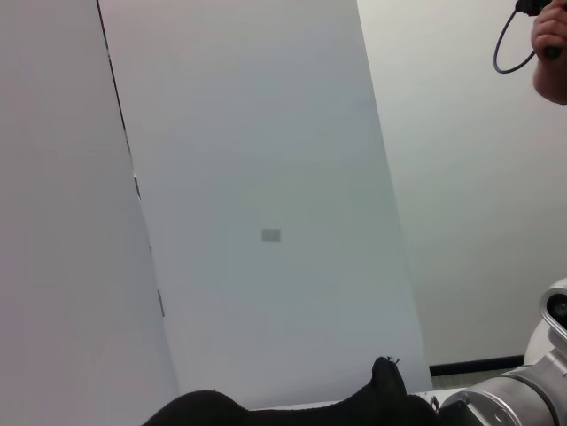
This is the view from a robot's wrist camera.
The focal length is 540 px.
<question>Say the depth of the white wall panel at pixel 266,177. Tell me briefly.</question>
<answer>It's about 34in away.</answer>
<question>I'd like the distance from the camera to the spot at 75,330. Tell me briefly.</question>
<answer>It's about 27in away.</answer>
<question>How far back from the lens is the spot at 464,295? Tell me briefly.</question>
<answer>Approximately 72in.</answer>
